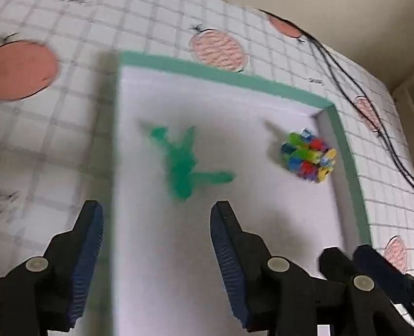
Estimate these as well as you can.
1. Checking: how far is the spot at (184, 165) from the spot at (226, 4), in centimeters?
24.7 centimeters.
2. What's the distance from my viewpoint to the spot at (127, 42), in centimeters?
24.7 centimeters.
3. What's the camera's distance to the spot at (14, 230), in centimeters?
15.1 centimeters.
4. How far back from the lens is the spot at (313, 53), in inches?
15.4 inches.
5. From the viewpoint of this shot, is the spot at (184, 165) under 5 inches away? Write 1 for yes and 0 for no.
0
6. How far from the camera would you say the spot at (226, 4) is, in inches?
13.5 inches.
